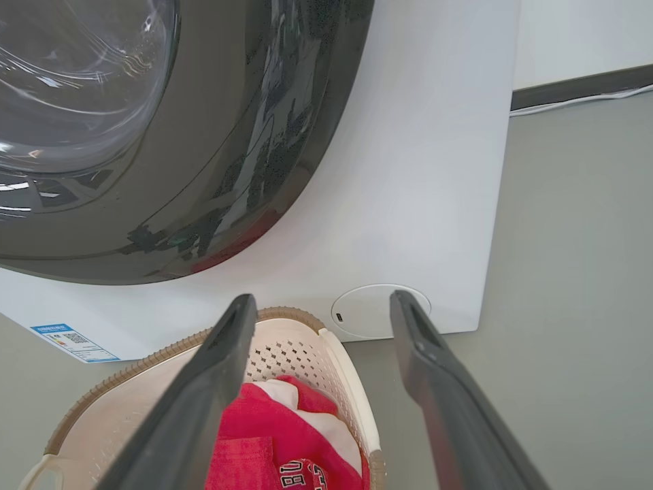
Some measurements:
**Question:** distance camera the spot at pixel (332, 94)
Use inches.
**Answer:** approx. 7 inches

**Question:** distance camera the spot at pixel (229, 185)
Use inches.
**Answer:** approx. 9 inches

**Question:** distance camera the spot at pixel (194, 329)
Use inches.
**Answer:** approx. 16 inches

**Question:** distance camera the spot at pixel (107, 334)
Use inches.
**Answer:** approx. 16 inches

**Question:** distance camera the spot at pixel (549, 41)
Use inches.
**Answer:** approx. 28 inches

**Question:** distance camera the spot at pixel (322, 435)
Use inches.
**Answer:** approx. 13 inches

